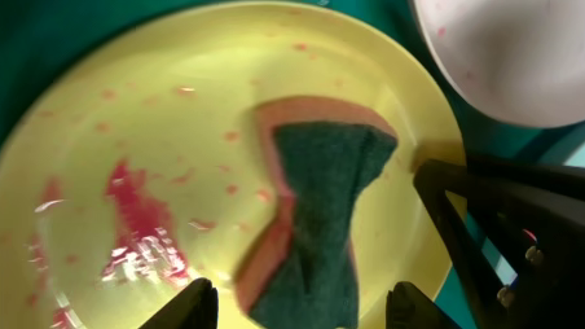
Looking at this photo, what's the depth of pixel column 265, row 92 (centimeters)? It's 15.9 cm away.
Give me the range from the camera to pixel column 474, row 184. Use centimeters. Roughly 16.5 cm.
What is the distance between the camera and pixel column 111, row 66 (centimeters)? The camera is 13.2 cm from pixel column 111, row 66.
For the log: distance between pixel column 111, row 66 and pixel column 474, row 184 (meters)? I'd say 0.138 m.
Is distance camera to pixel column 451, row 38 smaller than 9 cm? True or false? false
